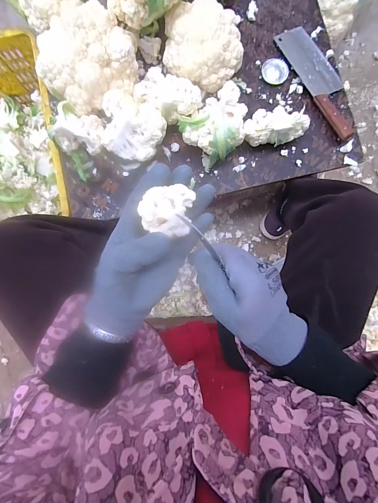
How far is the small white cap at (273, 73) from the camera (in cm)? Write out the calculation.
Edges: (261, 72), (289, 72)
Physical size: about 6.9 cm
Size in the image = 289 - 261 = 28 px
Focal length: about 270 px
Distance = focal length * physical size / size in the image = 270 * 6.9 / 28 = 66.5 cm
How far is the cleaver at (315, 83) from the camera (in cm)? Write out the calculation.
Edges: (287, 30), (354, 132)
Physical size: about 29.6 cm
Size in the image = sqrt((354 - 287)^2 + (132 - 30)^2) = 122 px
Distance = focal length * physical size / size in the image = 270 * 29.6 / 122 = 65.5 cm
